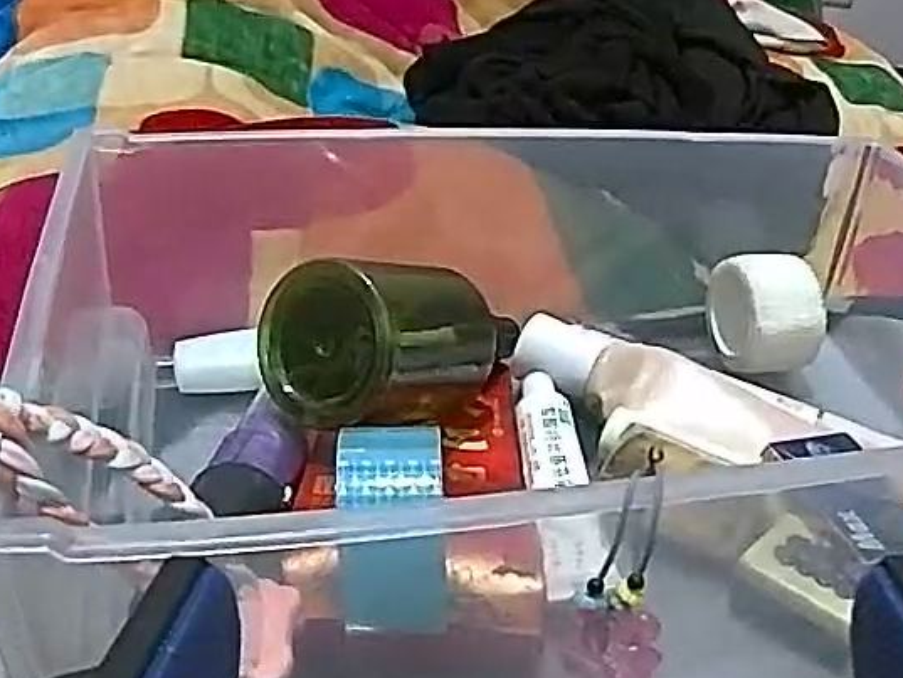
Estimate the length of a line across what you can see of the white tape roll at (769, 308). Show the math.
Actual size: about 3.9 cm
Edge pixels: (708, 323), (827, 314)
Apparent size = sqrt((827 - 708)^2 + (323 - 314)^2) = 119 px
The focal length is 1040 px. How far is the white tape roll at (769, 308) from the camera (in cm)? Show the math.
Depth = focal length * actual size / apparent size = 1040 * 3.9 / 119 = 34.1 cm
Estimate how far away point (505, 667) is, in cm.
17.8
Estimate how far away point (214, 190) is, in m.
0.28
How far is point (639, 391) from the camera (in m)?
0.29
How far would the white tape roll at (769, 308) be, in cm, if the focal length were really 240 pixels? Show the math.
Depth = focal length * actual size / apparent size = 240 * 3.9 / 119 = 7.9 cm
